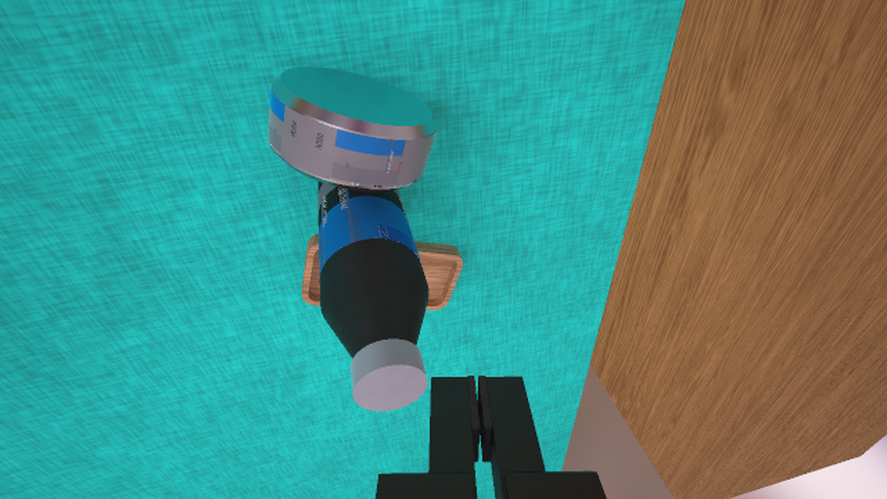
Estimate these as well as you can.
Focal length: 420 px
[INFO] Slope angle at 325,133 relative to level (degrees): 25
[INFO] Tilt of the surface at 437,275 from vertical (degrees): 90
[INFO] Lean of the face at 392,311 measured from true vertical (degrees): 22
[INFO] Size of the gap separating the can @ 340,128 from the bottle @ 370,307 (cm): 1.4
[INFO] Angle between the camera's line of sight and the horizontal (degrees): 50
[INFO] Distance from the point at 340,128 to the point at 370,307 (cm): 7.9
